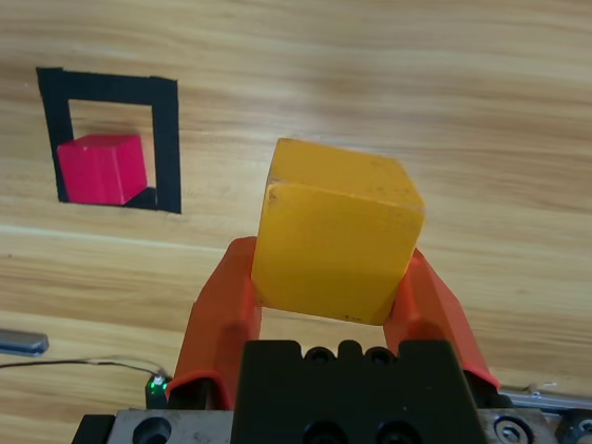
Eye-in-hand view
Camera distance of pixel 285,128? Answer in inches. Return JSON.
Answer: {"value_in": 11.7}
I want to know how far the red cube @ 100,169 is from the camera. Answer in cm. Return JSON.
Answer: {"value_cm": 27.3}
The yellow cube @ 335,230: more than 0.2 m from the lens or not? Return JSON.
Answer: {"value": false}
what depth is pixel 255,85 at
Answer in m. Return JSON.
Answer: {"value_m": 0.287}
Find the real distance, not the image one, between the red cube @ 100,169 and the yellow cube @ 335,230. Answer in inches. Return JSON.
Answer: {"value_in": 8.5}
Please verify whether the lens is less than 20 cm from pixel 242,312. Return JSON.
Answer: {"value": true}
